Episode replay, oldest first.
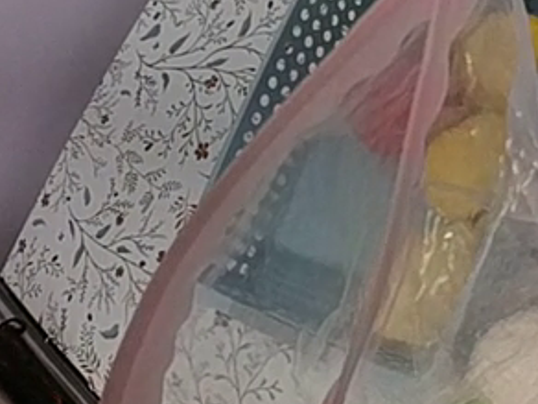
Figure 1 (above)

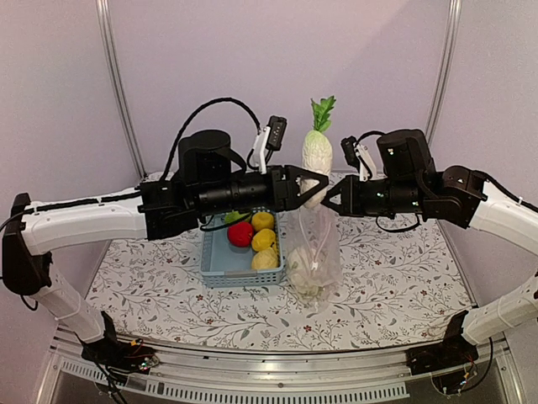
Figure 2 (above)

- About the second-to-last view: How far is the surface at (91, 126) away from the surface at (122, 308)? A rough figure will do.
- 0.25 m.
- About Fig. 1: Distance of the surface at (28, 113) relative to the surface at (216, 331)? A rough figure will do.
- 0.41 m.
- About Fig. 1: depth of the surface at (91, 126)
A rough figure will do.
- 0.72 m.
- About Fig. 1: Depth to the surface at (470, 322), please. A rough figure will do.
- 0.30 m.
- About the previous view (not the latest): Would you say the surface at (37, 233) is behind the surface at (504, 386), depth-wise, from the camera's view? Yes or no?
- Yes.
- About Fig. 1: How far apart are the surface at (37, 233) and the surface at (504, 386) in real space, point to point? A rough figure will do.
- 0.58 m.
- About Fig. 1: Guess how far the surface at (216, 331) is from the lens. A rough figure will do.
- 0.49 m.
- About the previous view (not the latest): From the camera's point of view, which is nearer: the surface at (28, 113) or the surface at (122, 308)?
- The surface at (122, 308).
